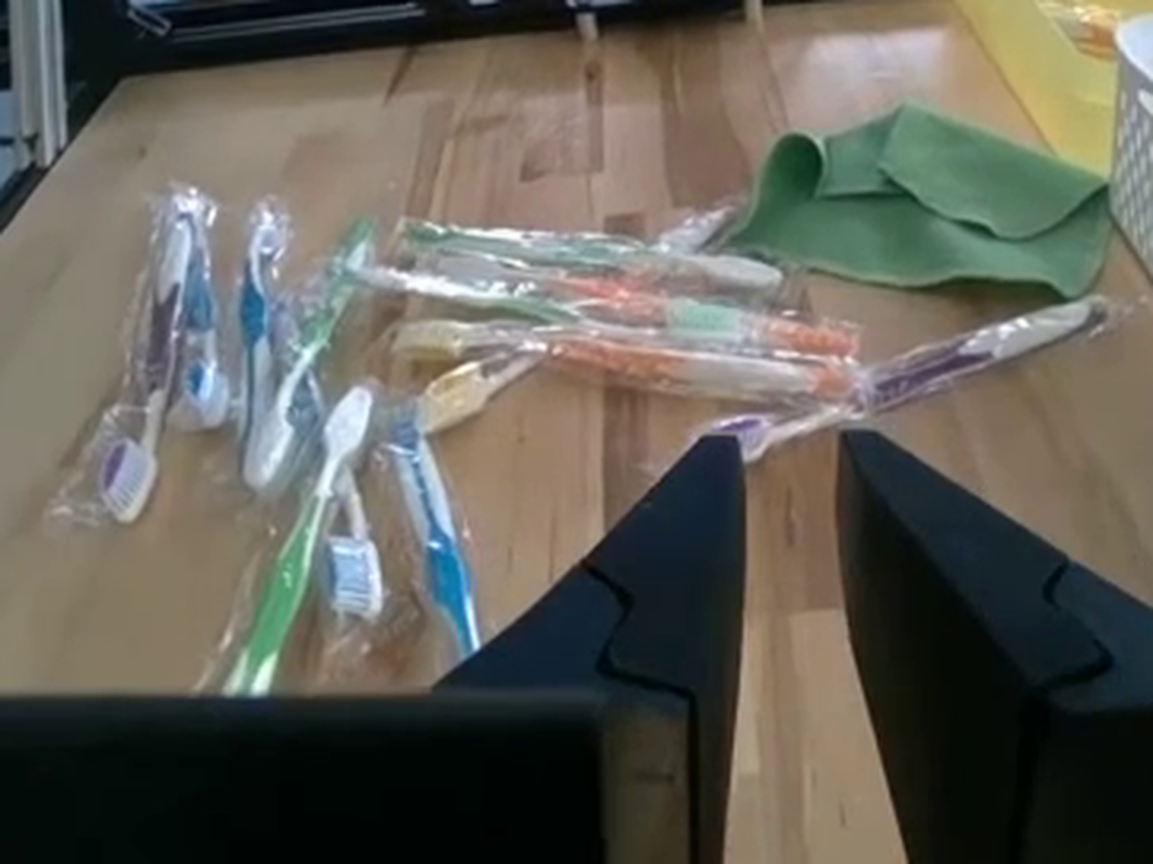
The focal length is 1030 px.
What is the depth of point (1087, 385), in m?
0.39
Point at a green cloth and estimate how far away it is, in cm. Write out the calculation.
Position in the image: (910, 201)
Edge pixels: (768, 160), (1105, 252)
Span in pixels = sqrt((1105 - 768)**2 + (252 - 160)**2) = 349 px
Actual span ~ 15.6 cm
Depth = focal length * actual span / span in pixels = 1030 * 15.6 / 349 = 46.0 cm
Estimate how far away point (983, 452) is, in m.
0.36
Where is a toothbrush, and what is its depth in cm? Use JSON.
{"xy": [293, 582], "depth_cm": 33.0}
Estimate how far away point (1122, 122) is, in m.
0.43
